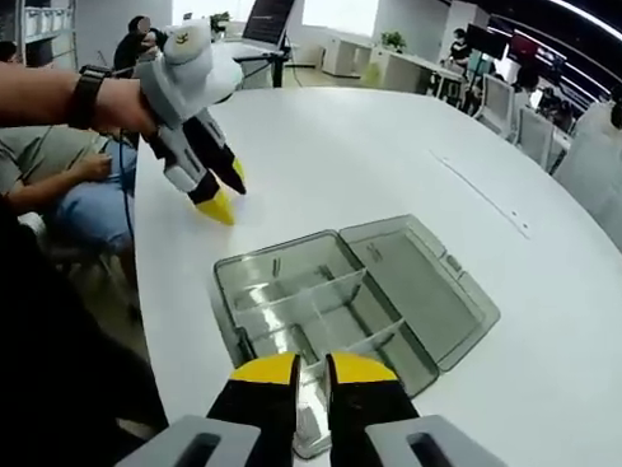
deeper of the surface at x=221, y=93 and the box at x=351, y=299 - The box at x=351, y=299
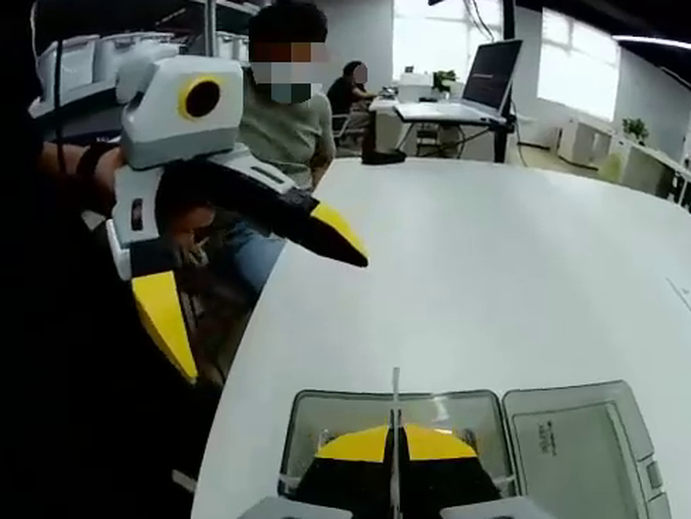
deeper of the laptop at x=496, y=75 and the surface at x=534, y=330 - The laptop at x=496, y=75
